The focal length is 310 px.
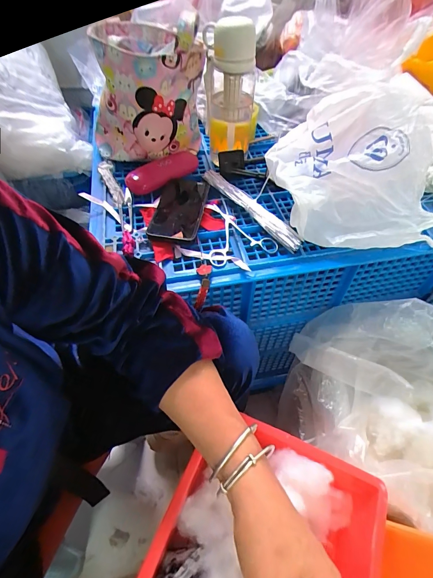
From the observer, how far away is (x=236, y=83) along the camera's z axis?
558 millimetres

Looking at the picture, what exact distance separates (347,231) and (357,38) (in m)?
0.335

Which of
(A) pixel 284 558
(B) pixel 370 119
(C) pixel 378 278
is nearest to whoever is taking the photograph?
(A) pixel 284 558

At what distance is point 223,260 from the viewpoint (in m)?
0.490

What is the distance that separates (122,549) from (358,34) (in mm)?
1093

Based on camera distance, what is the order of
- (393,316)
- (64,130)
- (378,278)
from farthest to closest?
(64,130)
(378,278)
(393,316)

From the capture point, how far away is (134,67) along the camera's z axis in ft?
1.586

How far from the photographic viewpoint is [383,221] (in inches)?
18.69

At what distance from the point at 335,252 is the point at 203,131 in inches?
17.30

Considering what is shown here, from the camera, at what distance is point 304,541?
0.228m

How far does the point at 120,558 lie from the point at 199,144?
0.894 m

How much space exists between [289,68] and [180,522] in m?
0.814

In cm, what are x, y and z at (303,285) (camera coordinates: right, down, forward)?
(14.9, -0.5, 53.5)

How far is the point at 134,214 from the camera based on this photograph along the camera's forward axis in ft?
1.800

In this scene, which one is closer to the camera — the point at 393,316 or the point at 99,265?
the point at 99,265

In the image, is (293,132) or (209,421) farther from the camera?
(293,132)

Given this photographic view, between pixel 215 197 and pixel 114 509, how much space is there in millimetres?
717

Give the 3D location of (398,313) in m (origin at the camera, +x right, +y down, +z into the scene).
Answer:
(0.287, 0.038, 0.495)

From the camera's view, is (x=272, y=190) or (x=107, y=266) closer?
(x=107, y=266)

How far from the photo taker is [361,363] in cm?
50.6

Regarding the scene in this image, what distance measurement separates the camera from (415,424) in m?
0.488

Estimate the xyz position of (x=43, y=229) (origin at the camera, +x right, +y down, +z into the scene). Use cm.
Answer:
(-14.8, -5.1, 26.9)

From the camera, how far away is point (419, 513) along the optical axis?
0.453 metres
